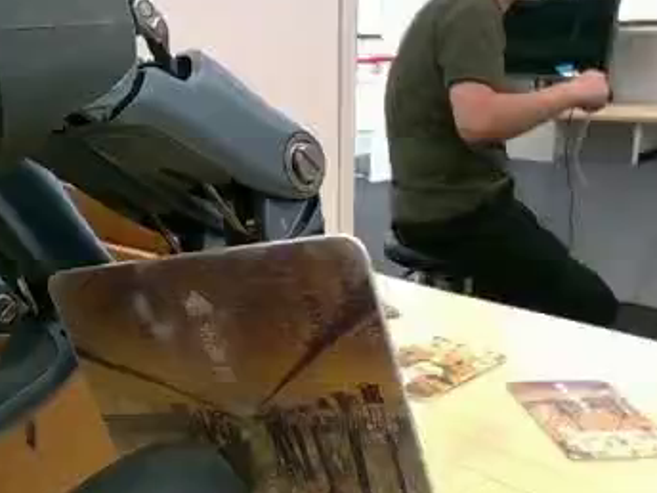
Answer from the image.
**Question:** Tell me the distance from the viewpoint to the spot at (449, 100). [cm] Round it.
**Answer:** 170 cm

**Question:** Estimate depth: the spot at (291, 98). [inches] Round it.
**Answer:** 22 in

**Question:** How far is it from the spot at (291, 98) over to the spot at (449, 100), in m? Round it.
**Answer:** 1.19 m

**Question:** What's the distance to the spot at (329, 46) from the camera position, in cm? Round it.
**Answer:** 57 cm

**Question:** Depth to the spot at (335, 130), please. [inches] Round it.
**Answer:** 23 in

